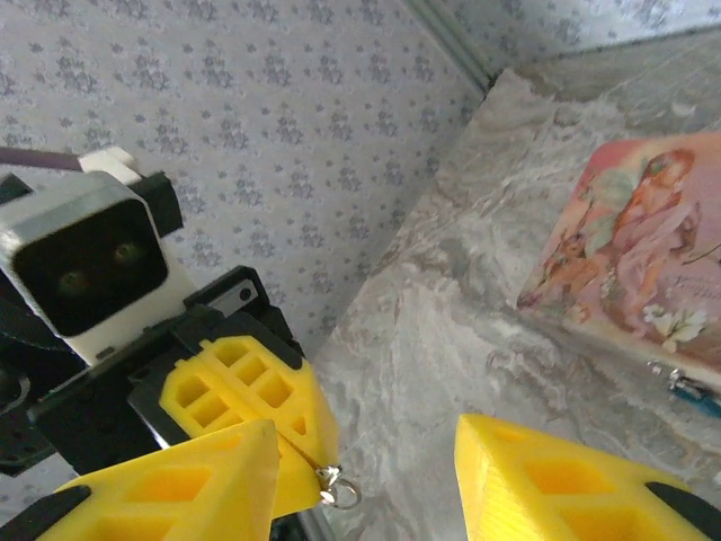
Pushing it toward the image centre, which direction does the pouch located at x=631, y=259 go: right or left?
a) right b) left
b
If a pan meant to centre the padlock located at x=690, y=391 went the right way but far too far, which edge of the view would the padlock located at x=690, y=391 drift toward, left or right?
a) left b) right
a
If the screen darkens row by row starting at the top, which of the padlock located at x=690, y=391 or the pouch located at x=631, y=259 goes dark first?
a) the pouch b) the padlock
a
